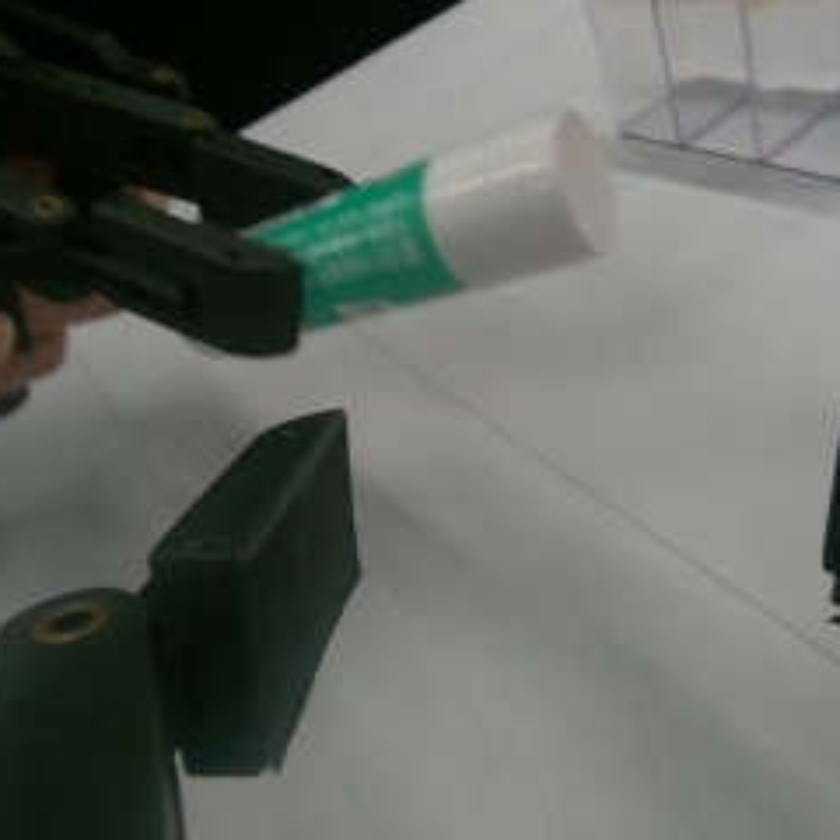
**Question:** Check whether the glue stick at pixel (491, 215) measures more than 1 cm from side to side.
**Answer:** yes

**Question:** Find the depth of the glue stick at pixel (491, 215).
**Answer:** 0.133 m

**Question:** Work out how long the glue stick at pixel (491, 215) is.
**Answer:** 0.061 m

